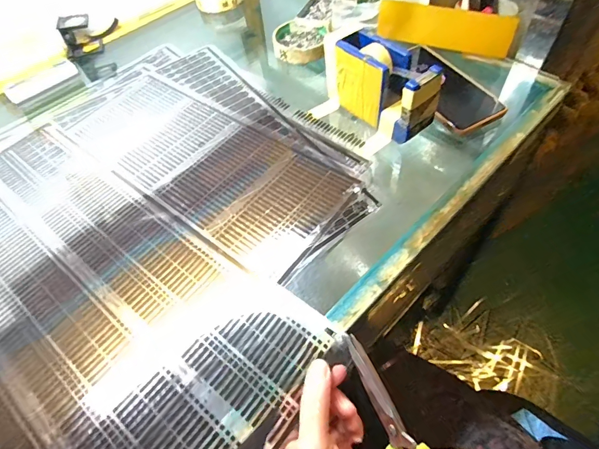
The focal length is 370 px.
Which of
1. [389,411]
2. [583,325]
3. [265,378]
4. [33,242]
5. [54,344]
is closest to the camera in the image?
[389,411]

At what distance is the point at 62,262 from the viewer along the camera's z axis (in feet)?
1.227

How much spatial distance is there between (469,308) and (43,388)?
1.096 m

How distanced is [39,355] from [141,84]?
379 mm

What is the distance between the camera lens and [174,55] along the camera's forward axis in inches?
22.73

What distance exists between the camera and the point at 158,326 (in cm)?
32.9

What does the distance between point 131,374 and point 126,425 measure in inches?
1.44

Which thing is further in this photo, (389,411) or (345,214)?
(345,214)

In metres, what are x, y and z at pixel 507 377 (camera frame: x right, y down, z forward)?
(0.562, 0.411, 0.998)

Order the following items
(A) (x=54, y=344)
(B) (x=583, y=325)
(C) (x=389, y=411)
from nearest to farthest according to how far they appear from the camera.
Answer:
1. (C) (x=389, y=411)
2. (A) (x=54, y=344)
3. (B) (x=583, y=325)

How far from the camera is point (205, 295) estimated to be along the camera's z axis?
340 mm

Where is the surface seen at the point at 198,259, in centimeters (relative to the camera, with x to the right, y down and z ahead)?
(-9.5, 3.3, 35.9)

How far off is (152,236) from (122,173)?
0.106 meters

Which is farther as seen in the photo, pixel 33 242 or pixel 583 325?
pixel 583 325

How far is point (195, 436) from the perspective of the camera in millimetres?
281

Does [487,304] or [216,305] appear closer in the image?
[216,305]

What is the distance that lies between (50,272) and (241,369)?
0.219m

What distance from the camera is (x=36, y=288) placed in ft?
1.182

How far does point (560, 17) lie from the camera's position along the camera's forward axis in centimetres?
42.4

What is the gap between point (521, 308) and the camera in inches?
42.05

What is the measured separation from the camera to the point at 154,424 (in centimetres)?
28.6

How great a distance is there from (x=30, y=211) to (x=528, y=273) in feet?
3.731

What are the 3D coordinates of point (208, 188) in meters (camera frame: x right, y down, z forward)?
(-0.100, -0.040, 0.414)
